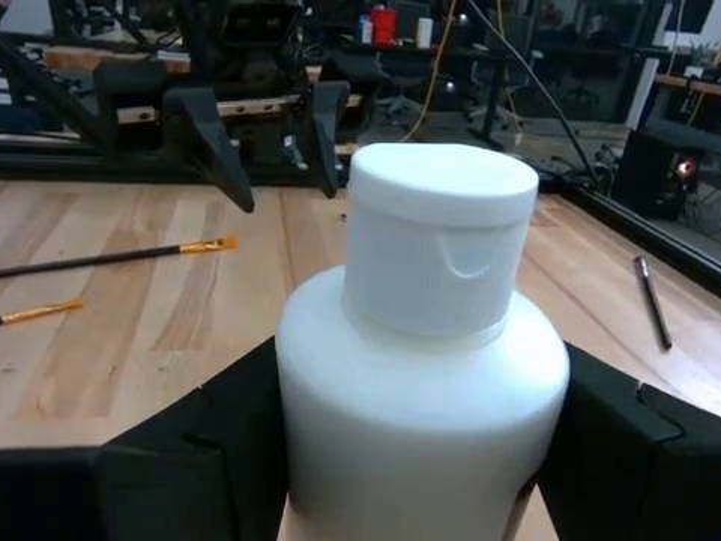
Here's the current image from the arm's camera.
**For this image, is the white bottle at 419,361 less than 0.1 meters away from the camera? Answer yes or no.**
yes

**What depth does the camera see the spot at 173,269 at?**
roughly 0.359 meters

**Hey, which is nearer the camera, the spot at 47,78 or the spot at 3,373?**
the spot at 3,373

**distance from camera to the spot at 215,54?**
roughly 0.303 meters

**what depth is the spot at 256,23 at**
roughly 0.297 meters

**Between the spot at 598,433 and the spot at 418,117, which is at greater depth?**
the spot at 418,117

**Judging from the image, how far is the spot at 598,433 from the white bottle at 419,361?**
roughly 0.027 meters

**Calculate the distance from the spot at 215,54 to the spot at 47,78.**
roughly 0.253 meters

